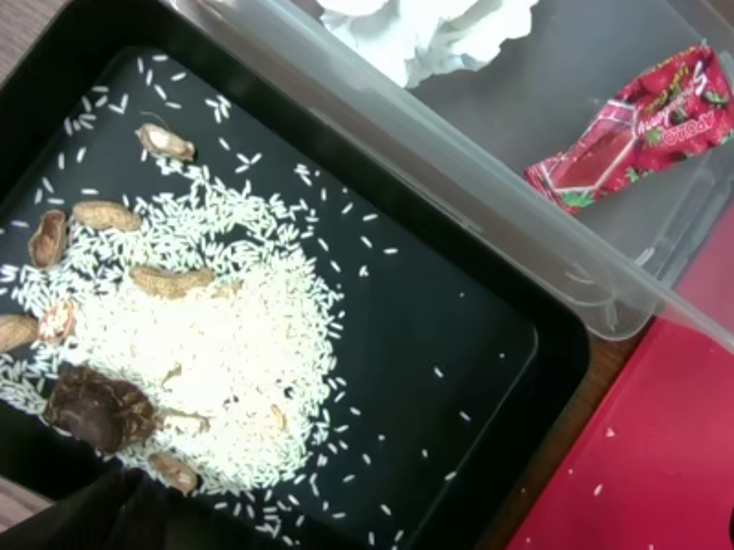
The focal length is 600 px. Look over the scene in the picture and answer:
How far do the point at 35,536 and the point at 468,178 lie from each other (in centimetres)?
21.8

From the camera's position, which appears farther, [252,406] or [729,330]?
[252,406]

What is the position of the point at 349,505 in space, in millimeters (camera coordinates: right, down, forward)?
(-8, 118, 306)

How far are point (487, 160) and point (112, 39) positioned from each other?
173mm

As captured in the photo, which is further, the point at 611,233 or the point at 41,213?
the point at 611,233

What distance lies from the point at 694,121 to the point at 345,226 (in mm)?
196

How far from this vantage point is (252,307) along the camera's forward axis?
0.293m

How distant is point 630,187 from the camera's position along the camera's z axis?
0.316m

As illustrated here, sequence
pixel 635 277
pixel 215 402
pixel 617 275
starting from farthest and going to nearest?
pixel 215 402 → pixel 617 275 → pixel 635 277

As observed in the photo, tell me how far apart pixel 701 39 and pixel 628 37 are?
0.047 meters

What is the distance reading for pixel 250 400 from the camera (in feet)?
0.969

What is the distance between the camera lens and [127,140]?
0.926 feet

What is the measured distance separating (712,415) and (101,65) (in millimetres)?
373

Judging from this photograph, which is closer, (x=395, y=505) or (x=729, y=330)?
(x=729, y=330)

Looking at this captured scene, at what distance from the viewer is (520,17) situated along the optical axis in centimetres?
26.5

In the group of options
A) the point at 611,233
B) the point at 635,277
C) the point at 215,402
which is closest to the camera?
the point at 635,277

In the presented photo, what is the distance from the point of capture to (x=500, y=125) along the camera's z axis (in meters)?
0.307

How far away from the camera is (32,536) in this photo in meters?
0.075

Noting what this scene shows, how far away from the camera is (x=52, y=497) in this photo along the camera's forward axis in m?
0.263

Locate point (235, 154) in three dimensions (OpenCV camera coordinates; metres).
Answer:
(-0.059, -0.056, 0.288)

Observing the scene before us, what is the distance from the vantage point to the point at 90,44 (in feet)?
0.866

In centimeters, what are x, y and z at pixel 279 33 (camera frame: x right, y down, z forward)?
(-3.4, -9.6, 24.6)

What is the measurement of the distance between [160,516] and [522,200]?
15.8 centimetres
